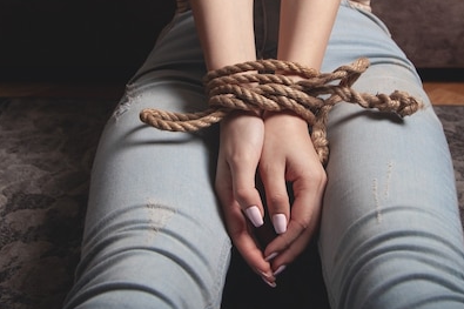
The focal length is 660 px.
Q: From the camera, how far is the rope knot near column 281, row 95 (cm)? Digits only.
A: 69.2
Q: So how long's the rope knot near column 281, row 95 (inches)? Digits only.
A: 11.4
